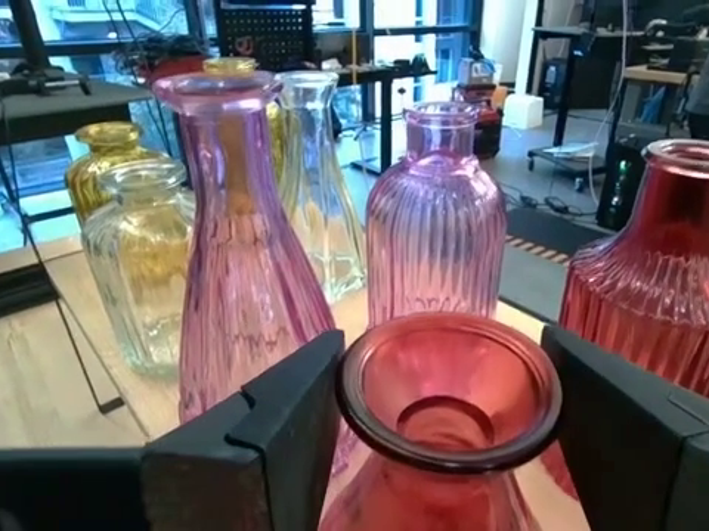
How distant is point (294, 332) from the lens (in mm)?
160

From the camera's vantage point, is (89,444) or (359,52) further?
(359,52)

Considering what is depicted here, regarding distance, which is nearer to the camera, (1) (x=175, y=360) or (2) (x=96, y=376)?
(1) (x=175, y=360)

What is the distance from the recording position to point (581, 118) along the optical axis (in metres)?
3.747

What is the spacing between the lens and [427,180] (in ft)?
0.607

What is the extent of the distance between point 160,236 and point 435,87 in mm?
4764

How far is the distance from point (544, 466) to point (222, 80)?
180 millimetres

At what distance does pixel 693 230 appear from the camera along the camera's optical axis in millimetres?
125

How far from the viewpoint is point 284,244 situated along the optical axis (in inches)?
6.13

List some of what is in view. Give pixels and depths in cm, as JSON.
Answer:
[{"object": "tall pink vase", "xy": [237, 242], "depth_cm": 14.9}]

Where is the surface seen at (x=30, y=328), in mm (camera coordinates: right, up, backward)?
(-347, -68, -545)

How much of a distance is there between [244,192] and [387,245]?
71 millimetres

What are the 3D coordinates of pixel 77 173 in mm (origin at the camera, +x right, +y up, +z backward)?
(-161, 54, -294)

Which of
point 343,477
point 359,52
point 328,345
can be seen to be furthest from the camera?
point 359,52

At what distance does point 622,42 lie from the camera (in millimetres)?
2609

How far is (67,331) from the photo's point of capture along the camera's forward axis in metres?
0.536

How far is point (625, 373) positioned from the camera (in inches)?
2.96

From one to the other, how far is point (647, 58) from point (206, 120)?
313.6cm
